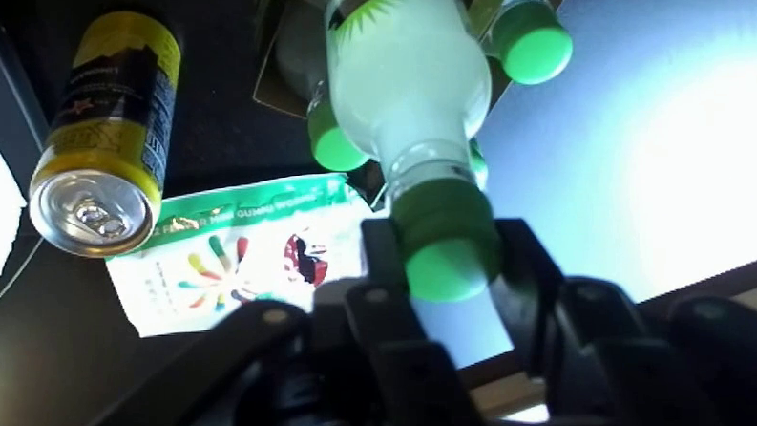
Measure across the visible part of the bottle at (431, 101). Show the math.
Actual size ≈ 4.5 cm
Edge pixels: (335, 112), (489, 96)
Size in the image = sqrt((489 - 335)^2 + (112 - 96)^2) = 155 px
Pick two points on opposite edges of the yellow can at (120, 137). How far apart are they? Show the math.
Actual size ≈ 5.2 cm
Edge pixels: (56, 115), (166, 154)
Size in the image = sqrt((166 - 56)^2 + (154 - 115)^2) = 117 px
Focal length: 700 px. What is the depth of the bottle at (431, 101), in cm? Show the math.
Depth = focal length * actual size / size in the image = 700 * 4.5 / 155 = 20.3 cm
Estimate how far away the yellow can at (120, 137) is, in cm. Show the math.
Depth = focal length * actual size / size in the image = 700 * 5.2 / 117 = 31.1 cm
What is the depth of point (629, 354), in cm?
10.1
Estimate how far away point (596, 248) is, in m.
0.58
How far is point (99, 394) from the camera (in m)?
0.65
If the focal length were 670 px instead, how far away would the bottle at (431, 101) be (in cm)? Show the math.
Depth = focal length * actual size / size in the image = 670 * 4.5 / 155 = 19.5 cm
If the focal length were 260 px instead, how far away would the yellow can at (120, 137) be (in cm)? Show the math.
Depth = focal length * actual size / size in the image = 260 * 5.2 / 117 = 11.6 cm
